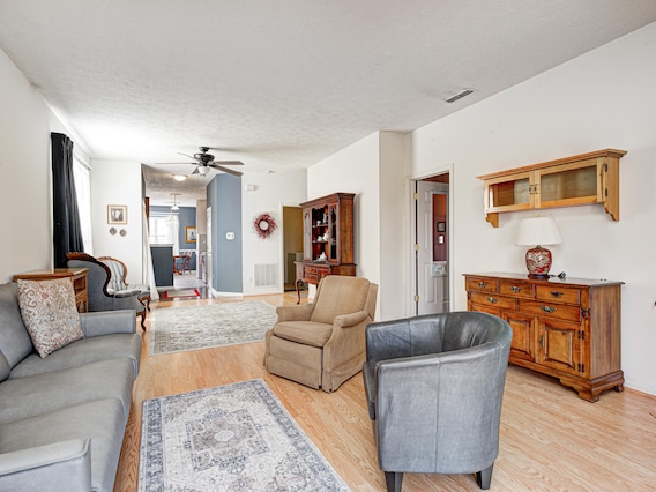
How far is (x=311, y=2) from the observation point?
7.49ft

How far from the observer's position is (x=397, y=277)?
16.9 feet

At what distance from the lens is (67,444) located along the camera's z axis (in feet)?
3.19

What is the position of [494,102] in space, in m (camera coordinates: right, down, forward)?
(1.77, -1.53, 3.83)

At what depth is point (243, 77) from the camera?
3306 millimetres

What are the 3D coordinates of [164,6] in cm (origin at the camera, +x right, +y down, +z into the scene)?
(-106, -155, 227)

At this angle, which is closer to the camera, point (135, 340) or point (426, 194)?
point (135, 340)

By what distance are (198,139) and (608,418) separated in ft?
17.7

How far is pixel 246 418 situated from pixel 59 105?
3937 mm

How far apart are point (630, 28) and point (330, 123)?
292 cm

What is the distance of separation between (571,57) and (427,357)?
3053 mm

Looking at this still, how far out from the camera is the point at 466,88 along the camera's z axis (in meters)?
3.63

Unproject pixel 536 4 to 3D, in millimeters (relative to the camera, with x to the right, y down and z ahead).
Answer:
(1348, -1568, 2342)

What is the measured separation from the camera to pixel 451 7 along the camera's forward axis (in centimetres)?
236

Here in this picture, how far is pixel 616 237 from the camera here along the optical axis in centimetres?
288

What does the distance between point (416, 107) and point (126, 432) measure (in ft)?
13.4

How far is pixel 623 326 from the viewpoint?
2847mm

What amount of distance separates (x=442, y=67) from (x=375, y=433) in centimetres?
301

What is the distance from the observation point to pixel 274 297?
25.4 feet

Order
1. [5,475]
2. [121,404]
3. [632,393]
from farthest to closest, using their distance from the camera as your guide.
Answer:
1. [632,393]
2. [121,404]
3. [5,475]

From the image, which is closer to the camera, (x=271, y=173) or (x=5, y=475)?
(x=5, y=475)

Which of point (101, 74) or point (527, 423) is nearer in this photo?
point (527, 423)

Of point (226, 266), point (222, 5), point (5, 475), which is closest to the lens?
point (5, 475)
